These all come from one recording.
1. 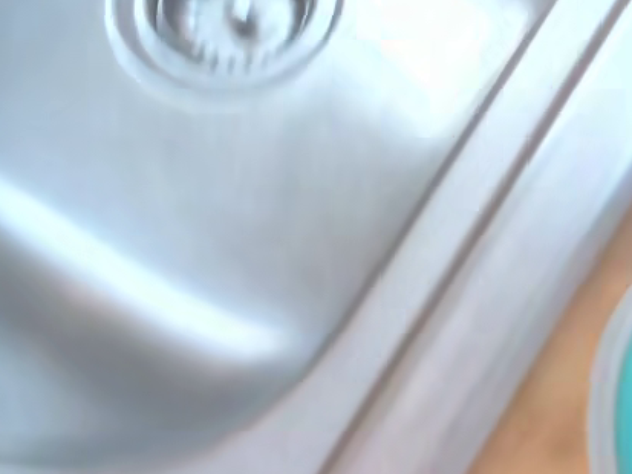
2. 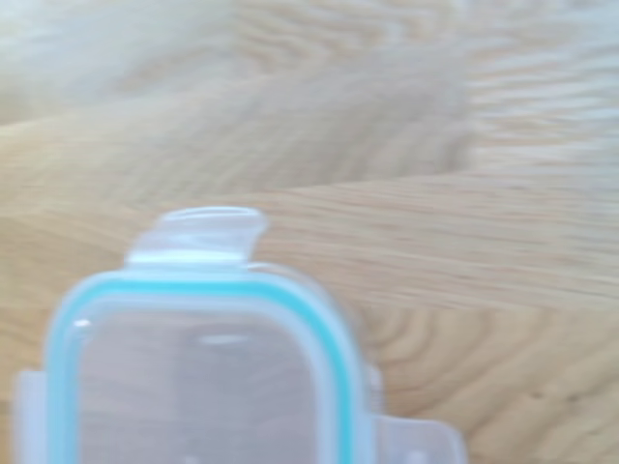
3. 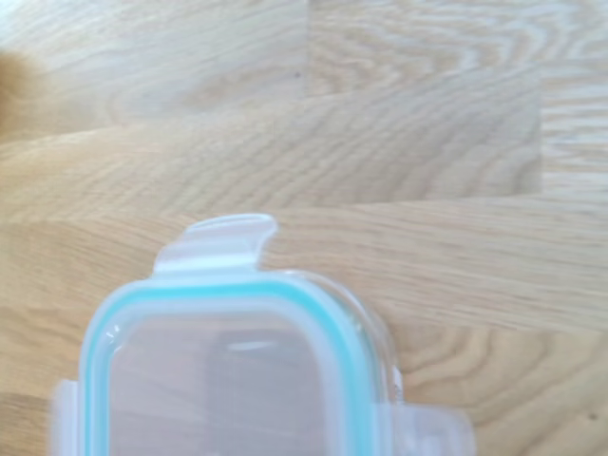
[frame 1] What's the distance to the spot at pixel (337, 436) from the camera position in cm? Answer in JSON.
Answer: {"estimate_cm": 21.5}
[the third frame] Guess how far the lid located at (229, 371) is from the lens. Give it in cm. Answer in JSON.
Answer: {"estimate_cm": 26.3}
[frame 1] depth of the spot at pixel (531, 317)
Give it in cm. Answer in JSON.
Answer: {"estimate_cm": 21.0}
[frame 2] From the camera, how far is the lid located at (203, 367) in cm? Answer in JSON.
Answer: {"estimate_cm": 26.0}
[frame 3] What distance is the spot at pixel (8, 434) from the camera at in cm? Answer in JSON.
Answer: {"estimate_cm": 33.8}
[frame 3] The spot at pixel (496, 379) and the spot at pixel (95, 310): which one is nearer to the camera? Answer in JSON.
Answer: {"estimate": "spot at pixel (496, 379)"}
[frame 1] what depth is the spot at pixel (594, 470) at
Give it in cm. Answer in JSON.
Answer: {"estimate_cm": 21.1}
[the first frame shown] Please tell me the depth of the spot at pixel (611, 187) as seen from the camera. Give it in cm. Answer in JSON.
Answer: {"estimate_cm": 21.4}
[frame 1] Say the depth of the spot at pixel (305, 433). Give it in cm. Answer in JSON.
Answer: {"estimate_cm": 21.7}
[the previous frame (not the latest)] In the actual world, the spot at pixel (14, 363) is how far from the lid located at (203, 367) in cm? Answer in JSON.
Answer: {"estimate_cm": 12.8}
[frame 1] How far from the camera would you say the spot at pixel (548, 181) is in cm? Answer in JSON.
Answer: {"estimate_cm": 21.8}
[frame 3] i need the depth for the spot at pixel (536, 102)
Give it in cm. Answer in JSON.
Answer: {"estimate_cm": 21.8}
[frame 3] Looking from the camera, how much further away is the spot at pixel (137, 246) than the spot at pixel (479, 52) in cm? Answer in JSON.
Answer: {"estimate_cm": 7.3}
